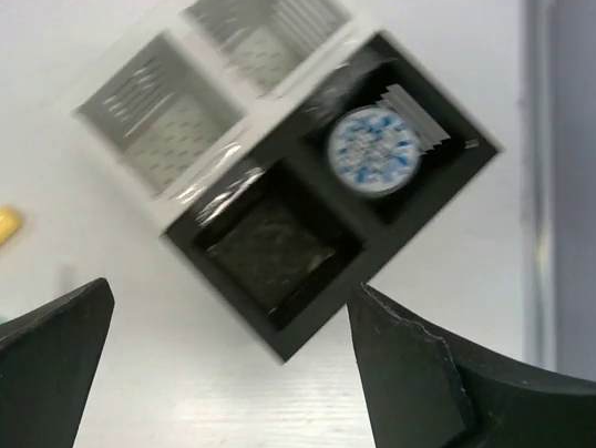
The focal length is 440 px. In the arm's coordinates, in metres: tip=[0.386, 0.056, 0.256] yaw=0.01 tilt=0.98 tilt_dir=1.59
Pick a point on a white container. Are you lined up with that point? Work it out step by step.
White container: at (214, 82)
Where the gripper would land if lowered vertically: (240, 289)
Error right in the image: about -0.018 m
Error up in the image: about 0.126 m
Image right, in the arm's axes = (cos(yaw), sin(yaw)) = (cos(0.01), sin(0.01)) = (1.000, 0.010)
Image up, in the arm's axes = (-sin(yaw), cos(yaw)) = (-0.010, 1.000)
Move = error right * image right + error up * image up = -0.018 * (1.000, 0.010) + 0.126 * (-0.010, 1.000) = (-0.019, 0.126) m
New position = tip + move = (0.386, 0.056) + (-0.019, 0.126) = (0.367, 0.182) m
Distance to move = sqrt((-0.019)^2 + 0.126^2) = 0.127 m
Lined up (within 0.02 m)? 0.127 >= 0.02, so no
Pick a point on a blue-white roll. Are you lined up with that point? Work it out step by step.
Blue-white roll: at (372, 151)
Where the gripper would land if lowered vertically: (240, 289)
Error right in the image: about 0.083 m
Error up in the image: about 0.087 m
Image right, in the arm's axes = (cos(yaw), sin(yaw)) = (cos(0.01), sin(0.01)) = (1.000, 0.010)
Image up, in the arm's axes = (-sin(yaw), cos(yaw)) = (-0.010, 1.000)
Move = error right * image right + error up * image up = 0.083 * (1.000, 0.010) + 0.087 * (-0.010, 1.000) = (0.082, 0.088) m
New position = tip + move = (0.386, 0.056) + (0.082, 0.088) = (0.468, 0.144) m
Distance to move = sqrt(0.082^2 + 0.088^2) = 0.120 m
Lined up (within 0.02 m)? 0.120 >= 0.02, so no
